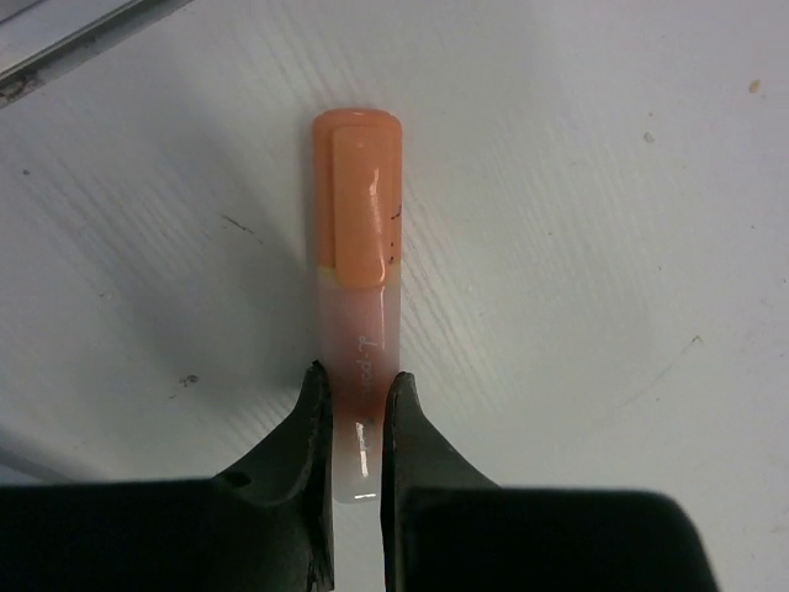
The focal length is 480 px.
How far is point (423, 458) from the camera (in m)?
0.082
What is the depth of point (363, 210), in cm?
12.0
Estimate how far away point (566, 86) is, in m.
0.145
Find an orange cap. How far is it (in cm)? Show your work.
Pixel: (358, 142)
Endpoints: (356, 110), (356, 287)
Span in the image = 287 - 110 = 177 px
Real span: about 4.4 cm
Depth = focal length * real span / span in the image = 480 * 4.4 / 177 = 11.9 cm
